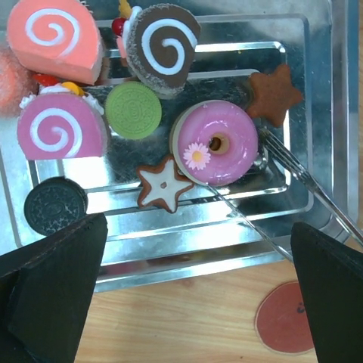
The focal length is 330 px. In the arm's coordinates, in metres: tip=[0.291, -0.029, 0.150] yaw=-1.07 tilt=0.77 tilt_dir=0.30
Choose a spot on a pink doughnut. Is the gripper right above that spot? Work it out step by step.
Pink doughnut: pixel (216, 140)
Where the gripper would land: (170, 188)
Error right in the picture ≈ 0.031 m
Error up in the picture ≈ 0.040 m
Picture right, in the arm's axes = (cos(yaw), sin(yaw)) = (cos(-1.07), sin(-1.07)) = (0.480, -0.877)
Picture up, in the arm's axes = (-sin(yaw), cos(yaw)) = (0.877, 0.480)
Move = error right × picture right + error up × picture up = 0.031 × (0.480, -0.877) + 0.040 × (0.877, 0.480) = (0.050, -0.008) m
Goal = tip + move = (0.291, -0.029) + (0.050, -0.008) = (0.341, -0.037) m
Distance to move = √(0.050² + (-0.008)²) = 0.051 m
Lined up (within 0.02 m)? 0.051 ≥ 0.02, so no
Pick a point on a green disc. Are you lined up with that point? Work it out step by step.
Green disc: pixel (133, 109)
Where the gripper would land: (170, 188)
Error right in the picture ≈ -0.030 m
Error up in the picture ≈ 0.063 m
Picture right, in the arm's axes = (cos(yaw), sin(yaw)) = (cos(-1.07), sin(-1.07)) = (0.480, -0.877)
Picture up, in the arm's axes = (-sin(yaw), cos(yaw)) = (0.877, 0.480)
Move = error right × picture right + error up × picture up = -0.030 × (0.480, -0.877) + 0.063 × (0.877, 0.480) = (0.041, 0.057) m
Goal = tip + move = (0.291, -0.029) + (0.041, 0.057) = (0.332, 0.028) m
Distance to move = √(0.041² + 0.057²) = 0.070 m
Lined up (within 0.02 m)? 0.070 ≥ 0.02, so no
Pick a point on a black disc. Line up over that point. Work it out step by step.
Black disc: pixel (54, 205)
Where the gripper would land: (170, 188)
Error right in the picture ≈ -0.091 m
Error up in the picture ≈ -0.012 m
Picture right, in the arm's axes = (cos(yaw), sin(yaw)) = (cos(-1.07), sin(-1.07)) = (0.480, -0.877)
Picture up, in the arm's axes = (-sin(yaw), cos(yaw)) = (0.877, 0.480)
Move = error right × picture right + error up × picture up = -0.091 × (0.480, -0.877) + (-0.012) × (0.877, 0.480) = (-0.054, 0.074) m
Goal = tip + move = (0.291, -0.029) + (-0.054, 0.074) = (0.237, 0.045) m
Distance to move = √((-0.054)² + 0.074²) = 0.092 m
Lined up before the move (within 0.02 m)? 0.092 ≥ 0.02, so no
